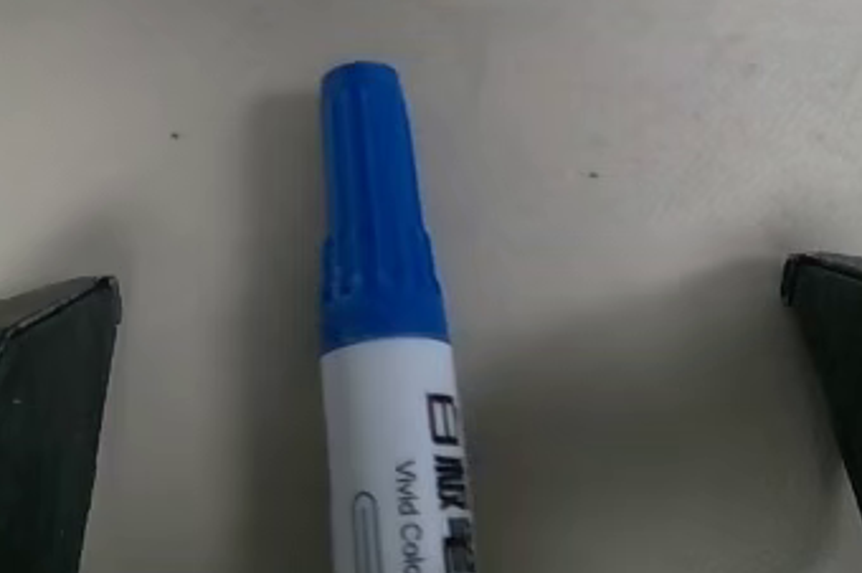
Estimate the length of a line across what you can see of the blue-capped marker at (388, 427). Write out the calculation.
Real size ~ 1.2 cm
Endpoints: (327, 432), (458, 422)
Size in the image = sqrt((458 - 327)**2 + (432 - 422)**2) = 131 px
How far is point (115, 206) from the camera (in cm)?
11.3
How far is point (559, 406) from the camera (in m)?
0.100
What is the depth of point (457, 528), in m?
0.085
